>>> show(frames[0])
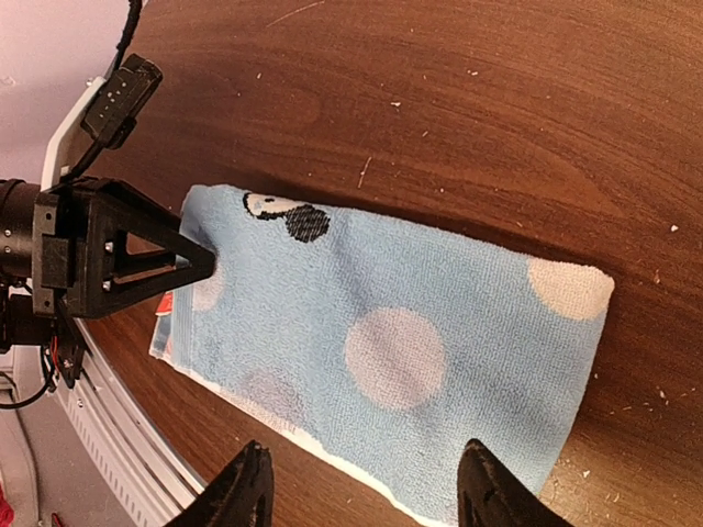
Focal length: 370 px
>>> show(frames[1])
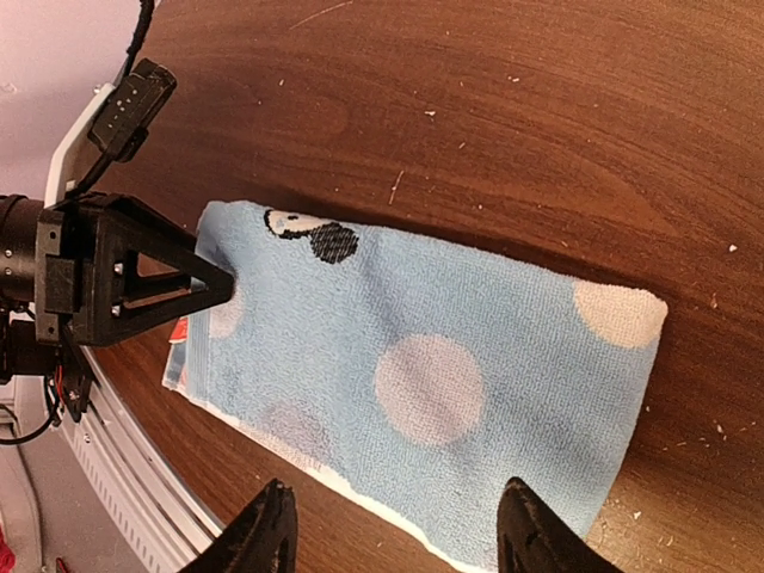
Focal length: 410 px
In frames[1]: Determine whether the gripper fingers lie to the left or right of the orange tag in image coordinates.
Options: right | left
right
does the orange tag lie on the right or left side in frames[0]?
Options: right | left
left
